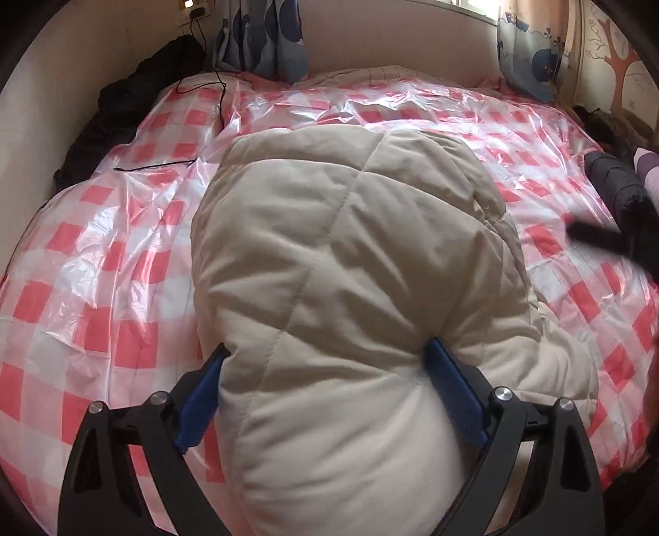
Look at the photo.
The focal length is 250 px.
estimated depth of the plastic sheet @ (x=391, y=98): 55 centimetres
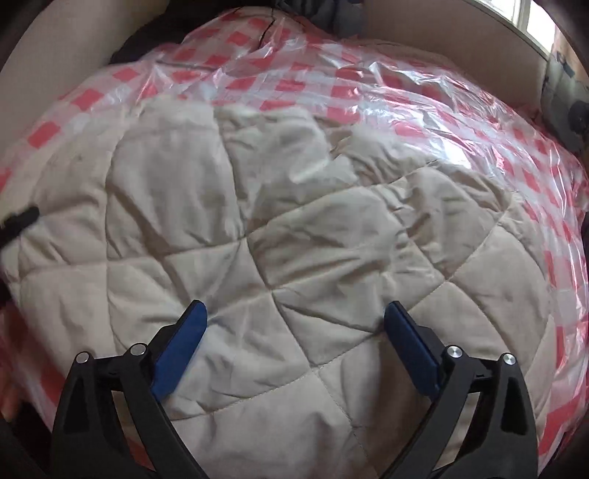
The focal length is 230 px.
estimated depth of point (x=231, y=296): 13 centimetres
